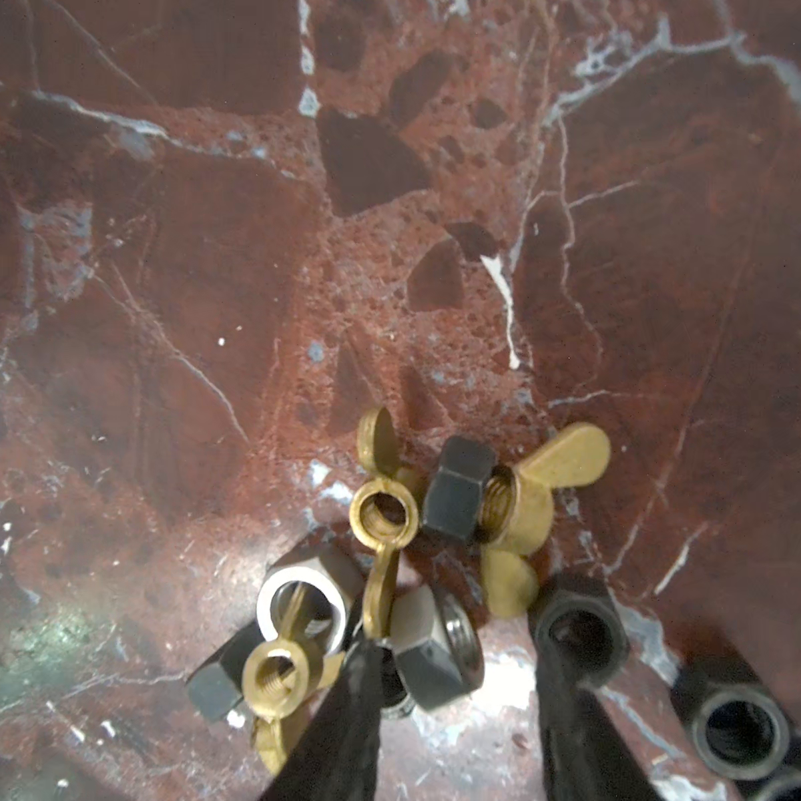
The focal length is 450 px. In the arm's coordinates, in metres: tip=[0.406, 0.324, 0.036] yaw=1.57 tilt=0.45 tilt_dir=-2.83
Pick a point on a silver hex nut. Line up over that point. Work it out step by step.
Silver hex nut: pixel (304, 596)
Going straight down, the gripper lands at: (461, 653)
Offset right in the picture ≈ -0.041 m
Offset up in the picture ≈ 0.004 m
Picture right, in the arm's axes = (cos(yaw), sin(yaw)) = (cos(1.57), sin(1.57)) = (0.001, 1.000)
Picture up, in the arm's axes = (-sin(yaw), cos(yaw)) = (-1.000, 0.001)
Move = offset right × picture right + offset up × picture up = -0.041 × (0.001, 1.000) + 0.004 × (-1.000, 0.001) = (-0.004, -0.041) m
New position = tip + move = (0.406, 0.324) + (-0.004, -0.041) = (0.402, 0.283) m
Length of the move = √((-0.004)² + (-0.041)²) = 0.041 m
Lined up to begin with (within 0.02 m)? 0.041 ≥ 0.02, so no
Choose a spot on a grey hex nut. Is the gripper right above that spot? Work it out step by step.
Grey hex nut: pixel (436, 658)
Going straight down, the gripper lands at: (461, 653)
Offset right in the picture ≈ -0.006 m
Offset up in the picture ≈ -0.001 m
Picture right, in the arm's axes = (cos(yaw), sin(yaw)) = (cos(1.57), sin(1.57)) = (0.001, 1.000)
Picture up, in the arm's axes = (-sin(yaw), cos(yaw)) = (-1.000, 0.001)
Move = offset right × picture right + offset up × picture up = -0.006 × (0.001, 1.000) + (-0.001) × (-1.000, 0.001) = (0.001, -0.006) m
New position = tip + move = (0.406, 0.324) + (0.001, -0.006) = (0.407, 0.318) m
Length of the move = √(0.001² + (-0.006)²) = 0.006 m
Lined up (within 0.02 m)? 0.006 < 0.02, so yes
